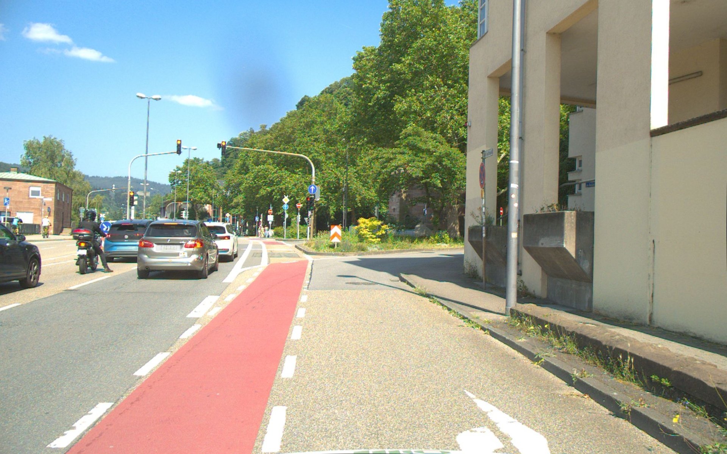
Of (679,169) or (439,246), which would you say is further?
(439,246)

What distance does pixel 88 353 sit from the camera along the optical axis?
7.11 metres

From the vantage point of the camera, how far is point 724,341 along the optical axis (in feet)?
25.0

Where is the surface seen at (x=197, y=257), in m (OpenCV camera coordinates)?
(-4.51, 0.86, 16.06)

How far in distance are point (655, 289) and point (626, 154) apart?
215 cm

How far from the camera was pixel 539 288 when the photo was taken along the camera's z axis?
12859 mm

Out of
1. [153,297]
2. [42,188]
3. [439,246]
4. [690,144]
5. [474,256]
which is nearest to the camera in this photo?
[690,144]

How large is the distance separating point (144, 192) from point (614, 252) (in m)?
40.0

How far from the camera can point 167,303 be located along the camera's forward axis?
11485 millimetres

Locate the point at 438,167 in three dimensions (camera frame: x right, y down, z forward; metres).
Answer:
(4.37, -3.34, 38.55)

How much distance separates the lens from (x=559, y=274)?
39.4 feet

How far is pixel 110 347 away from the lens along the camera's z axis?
24.4 ft

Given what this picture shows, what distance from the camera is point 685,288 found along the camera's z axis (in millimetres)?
8366

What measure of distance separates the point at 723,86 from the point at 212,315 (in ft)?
45.5

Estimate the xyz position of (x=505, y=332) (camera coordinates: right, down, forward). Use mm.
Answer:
(1891, 1453, 8517)

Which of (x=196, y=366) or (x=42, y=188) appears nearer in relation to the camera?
(x=196, y=366)

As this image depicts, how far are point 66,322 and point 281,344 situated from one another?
372 cm

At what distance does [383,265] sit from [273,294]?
998cm

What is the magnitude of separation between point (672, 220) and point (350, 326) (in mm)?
4871

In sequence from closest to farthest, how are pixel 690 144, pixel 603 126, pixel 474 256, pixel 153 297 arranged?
1. pixel 690 144
2. pixel 603 126
3. pixel 153 297
4. pixel 474 256

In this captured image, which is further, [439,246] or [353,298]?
[439,246]

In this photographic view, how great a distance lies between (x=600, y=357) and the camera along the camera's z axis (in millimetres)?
6585

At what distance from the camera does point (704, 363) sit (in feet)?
21.4
